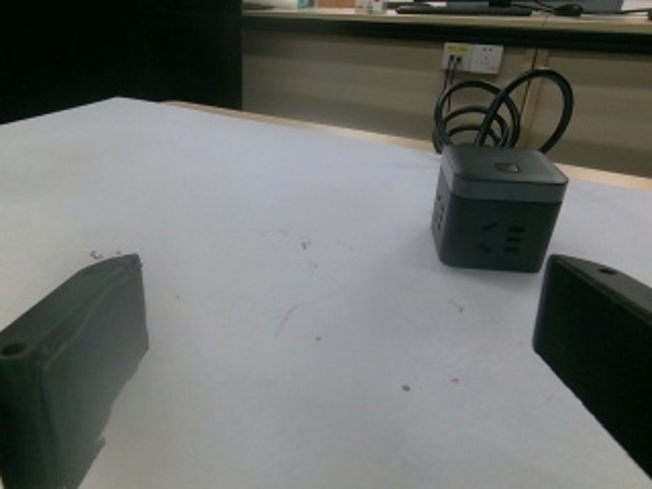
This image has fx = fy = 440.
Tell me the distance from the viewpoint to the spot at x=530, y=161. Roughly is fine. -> 26 cm.
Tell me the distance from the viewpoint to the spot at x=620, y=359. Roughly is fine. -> 7 cm.
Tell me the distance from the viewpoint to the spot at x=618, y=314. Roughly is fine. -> 7 cm.
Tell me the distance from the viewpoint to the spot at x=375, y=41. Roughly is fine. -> 148 cm.
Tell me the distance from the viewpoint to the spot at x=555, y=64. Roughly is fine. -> 131 cm.
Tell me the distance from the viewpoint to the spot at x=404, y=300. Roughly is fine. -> 24 cm.
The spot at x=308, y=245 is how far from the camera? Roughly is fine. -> 28 cm.
